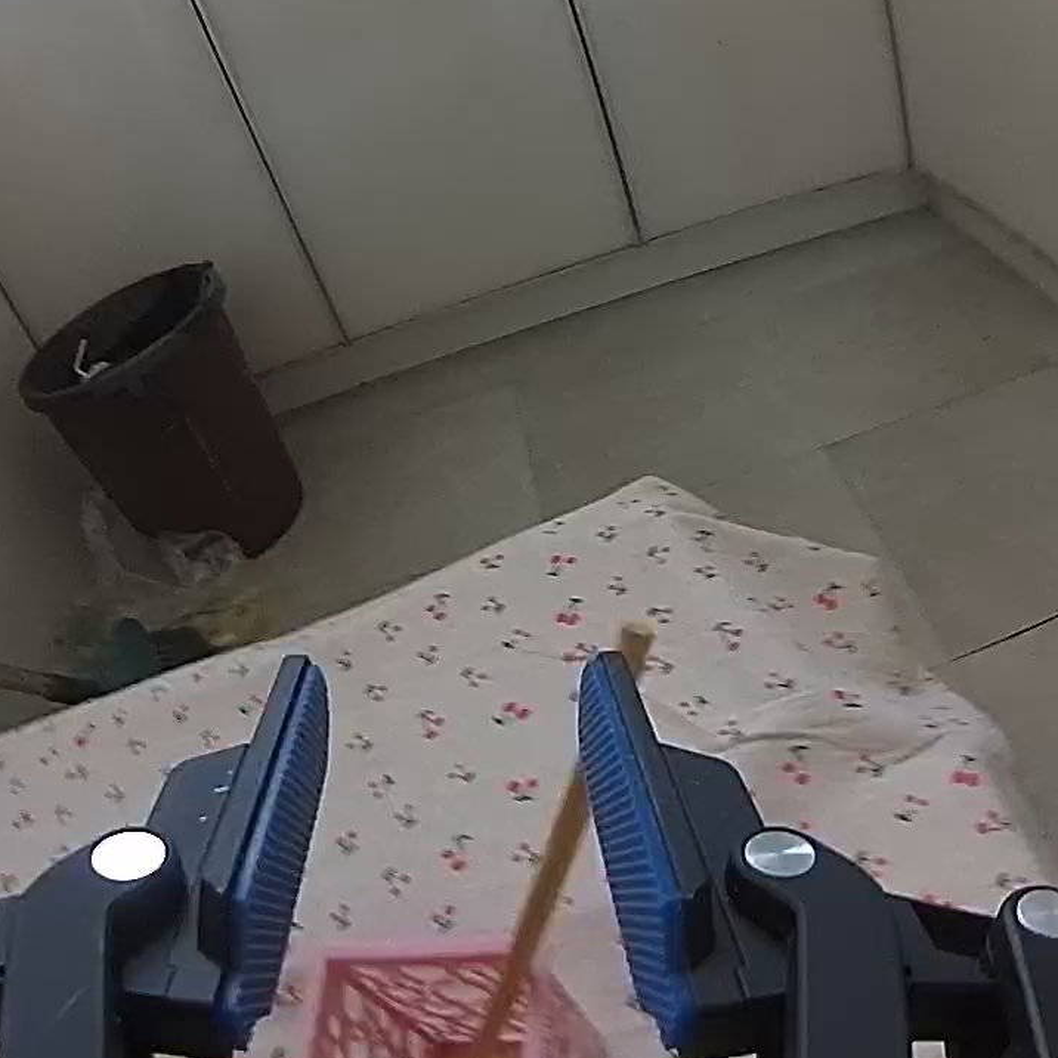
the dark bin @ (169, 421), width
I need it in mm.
About 215 millimetres across.
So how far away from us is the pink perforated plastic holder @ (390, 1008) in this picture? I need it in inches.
Looks like 10.2 inches.
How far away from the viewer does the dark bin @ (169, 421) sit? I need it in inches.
It's 36.3 inches away.
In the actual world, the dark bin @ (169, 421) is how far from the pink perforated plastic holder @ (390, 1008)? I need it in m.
About 0.752 metres.
